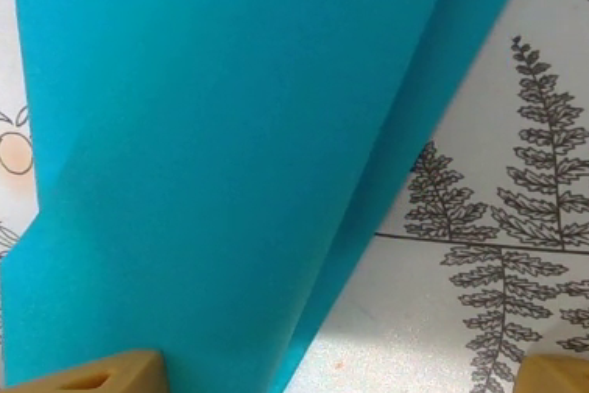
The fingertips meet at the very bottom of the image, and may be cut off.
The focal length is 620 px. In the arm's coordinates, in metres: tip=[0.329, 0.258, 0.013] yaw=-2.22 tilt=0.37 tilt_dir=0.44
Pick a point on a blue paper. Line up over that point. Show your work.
Blue paper: pixel (259, 0)
Going straight down, the gripper lands at: (361, 359)
Gap right in the image ≈ -0.011 m
Gap up in the image ≈ 0.056 m
Image right, in the arm's axes = (cos(yaw), sin(yaw)) = (cos(-2.22), sin(-2.22)) = (-0.605, -0.797)
Image up, in the arm's axes = (-sin(yaw), cos(yaw)) = (0.797, -0.605)
Move = gap right · image right + gap up · image up = -0.011 · (-0.605, -0.797) + 0.056 · (0.797, -0.605) = (0.051, -0.025) m
Target = tip + move = (0.329, 0.258) + (0.051, -0.025) = (0.380, 0.233) m
Distance to move = √(0.051² + (-0.025)²) = 0.057 m
Lined up before moving (within 0.02 m)? 0.057 ≥ 0.02, so no
